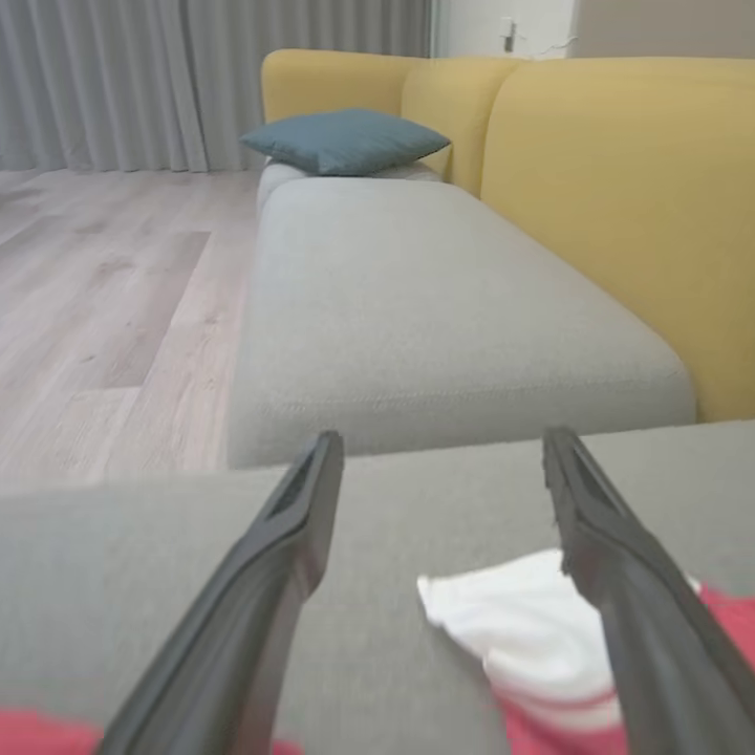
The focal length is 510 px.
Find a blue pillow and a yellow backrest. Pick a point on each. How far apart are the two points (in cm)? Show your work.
Blue pillow: at (343, 139), depth ≈ 145.0 cm
Yellow backrest: at (754, 211), depth ≈ 58.7 cm
Difference across the image ≈ 82.7 cm
Depth difference = 145.0 − 58.7 = 86.3 cm
Straight-line distance = √(difference across the image² + depth difference²) = √(82.7² + 86.3²) = 119.5 cm
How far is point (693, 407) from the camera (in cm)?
64.8
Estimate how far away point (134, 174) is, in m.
2.952
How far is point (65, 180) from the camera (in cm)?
272.5
